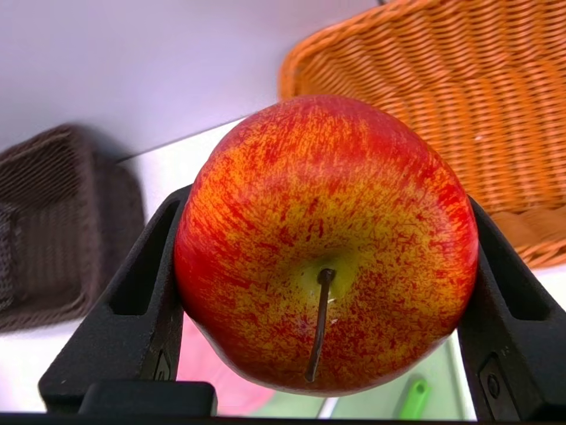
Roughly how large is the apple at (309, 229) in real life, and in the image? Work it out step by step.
Real size: about 6.8 cm
Endpoints: (231, 130), (413, 363)
Apparent size = sqrt((413 - 231)^2 + (363 - 130)^2) = 296 px
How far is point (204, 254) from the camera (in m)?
0.081
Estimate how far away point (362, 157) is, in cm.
7.5
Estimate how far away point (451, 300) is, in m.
0.083
